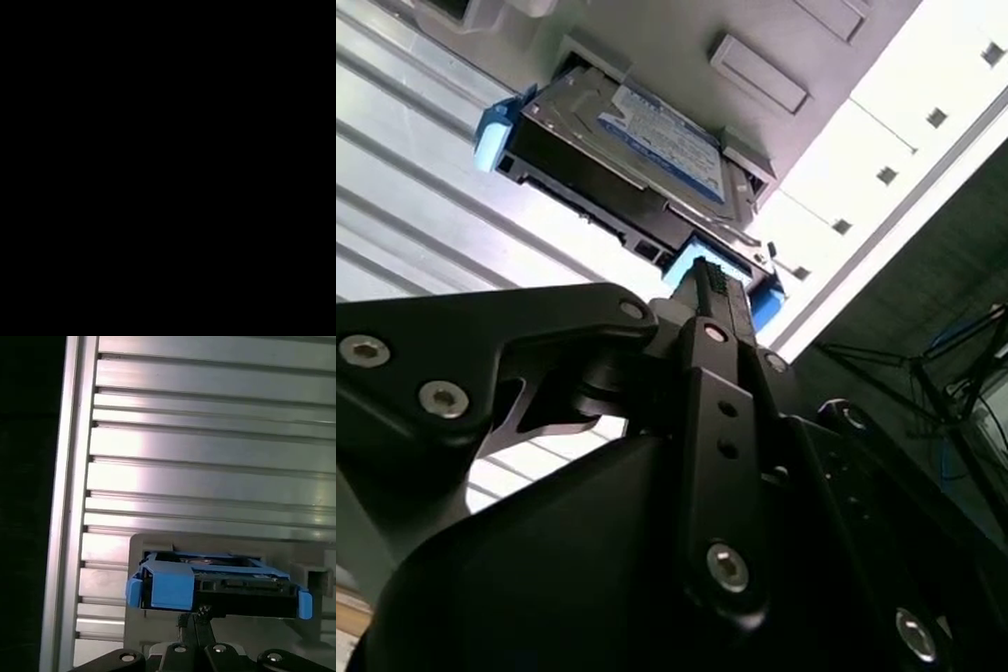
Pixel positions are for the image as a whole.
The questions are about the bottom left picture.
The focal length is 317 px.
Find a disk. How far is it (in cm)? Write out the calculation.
Position in the image: (218, 584)
Opposite edges: (128, 579), (309, 592)
Span in the image = √((309 - 128)² + (592 - 579)²) = 181 px
Physical span ≈ 11.4 cm
Depth = focal length × physical span / span in the image = 317 × 11.4 / 181 = 20.0 cm
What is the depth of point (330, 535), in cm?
36.0
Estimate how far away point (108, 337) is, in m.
0.36
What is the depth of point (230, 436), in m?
0.36
